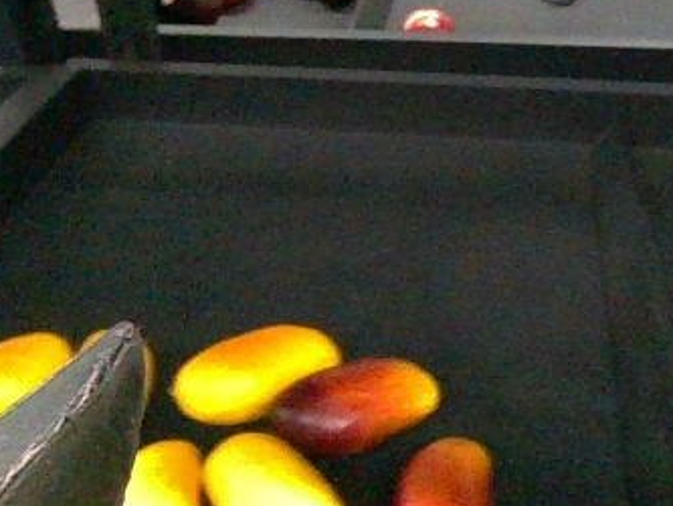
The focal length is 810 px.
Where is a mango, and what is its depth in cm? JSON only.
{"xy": [229, 385], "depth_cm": 56.4}
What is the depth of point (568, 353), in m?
0.651
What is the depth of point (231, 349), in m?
0.593
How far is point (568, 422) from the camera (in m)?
0.588
